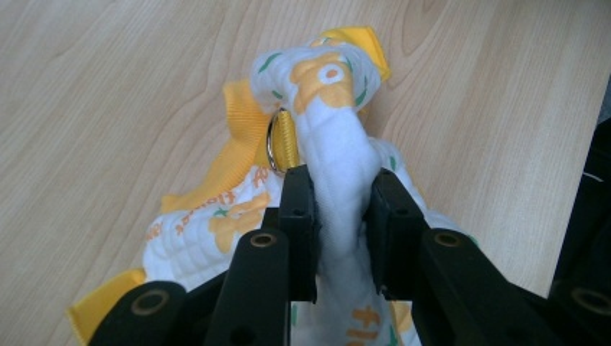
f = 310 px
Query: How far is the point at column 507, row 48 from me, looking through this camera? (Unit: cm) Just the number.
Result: 21.8
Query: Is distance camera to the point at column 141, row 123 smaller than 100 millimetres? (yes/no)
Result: No
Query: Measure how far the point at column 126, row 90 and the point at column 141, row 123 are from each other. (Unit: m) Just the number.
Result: 0.028
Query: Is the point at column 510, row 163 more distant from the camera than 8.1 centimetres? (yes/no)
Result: Yes
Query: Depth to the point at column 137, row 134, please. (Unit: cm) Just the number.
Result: 20.8
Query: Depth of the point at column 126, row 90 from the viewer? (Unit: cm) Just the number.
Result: 21.4
